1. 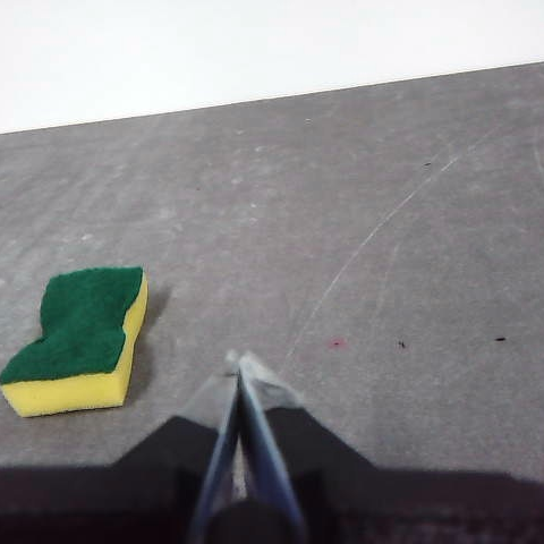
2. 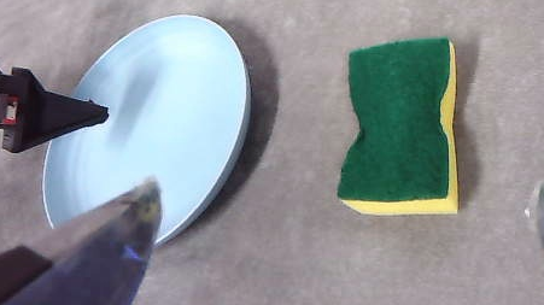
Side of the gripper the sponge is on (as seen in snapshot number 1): left
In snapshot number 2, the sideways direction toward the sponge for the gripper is right.
